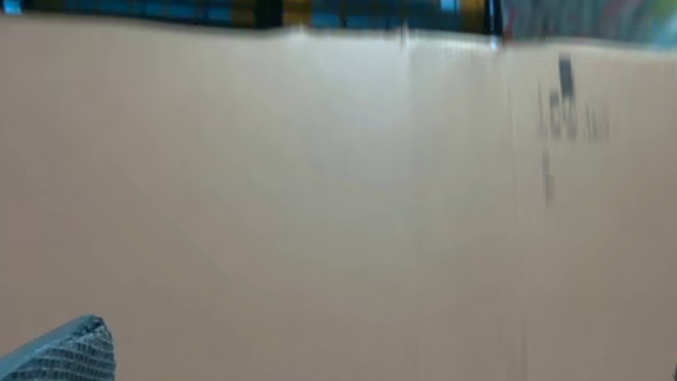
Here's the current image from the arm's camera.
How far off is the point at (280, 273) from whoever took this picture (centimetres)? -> 67.5
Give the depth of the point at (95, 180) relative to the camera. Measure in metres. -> 0.681
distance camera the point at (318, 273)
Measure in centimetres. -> 67.8
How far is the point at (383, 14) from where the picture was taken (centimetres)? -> 262.8
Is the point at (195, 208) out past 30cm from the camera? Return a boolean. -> True
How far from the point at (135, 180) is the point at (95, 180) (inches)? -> 1.8
